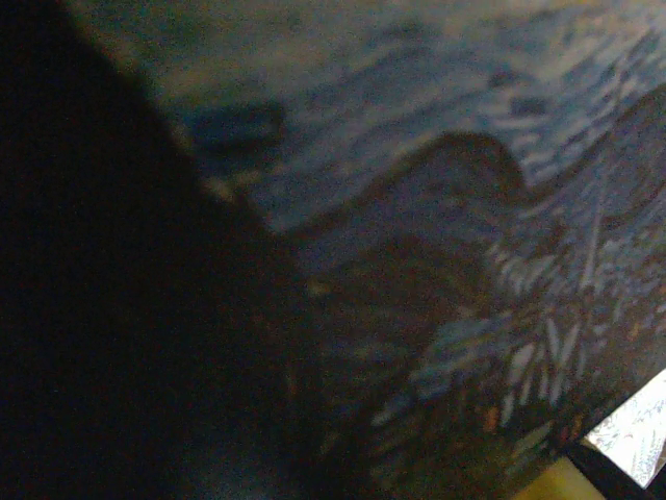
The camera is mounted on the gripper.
### does the spot at (643, 419) exceed 0.3 meters in distance from the camera
yes

